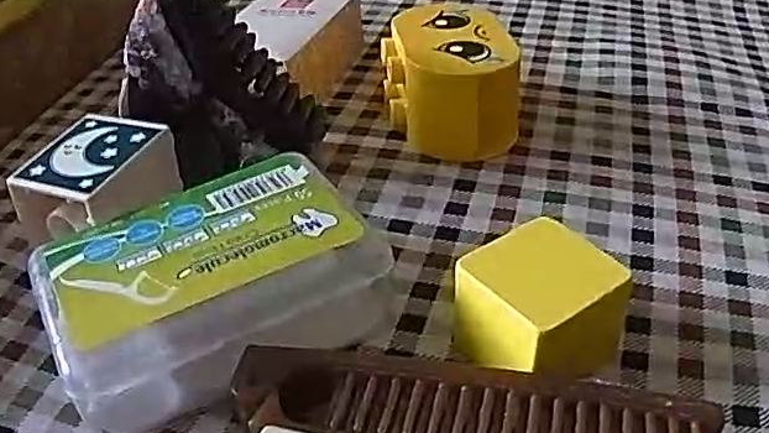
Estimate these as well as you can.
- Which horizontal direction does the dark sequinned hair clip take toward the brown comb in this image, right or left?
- Right
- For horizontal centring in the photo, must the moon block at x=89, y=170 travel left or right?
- Right
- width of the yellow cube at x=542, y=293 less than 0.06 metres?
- Yes
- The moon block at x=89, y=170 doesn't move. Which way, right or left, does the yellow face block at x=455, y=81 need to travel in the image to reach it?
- Left
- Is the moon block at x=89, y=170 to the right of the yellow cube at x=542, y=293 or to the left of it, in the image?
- Left
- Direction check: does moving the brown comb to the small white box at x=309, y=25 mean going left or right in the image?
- Left
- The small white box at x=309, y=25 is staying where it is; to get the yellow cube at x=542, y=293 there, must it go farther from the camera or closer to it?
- Farther
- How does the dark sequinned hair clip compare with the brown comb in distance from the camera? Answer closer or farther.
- Farther
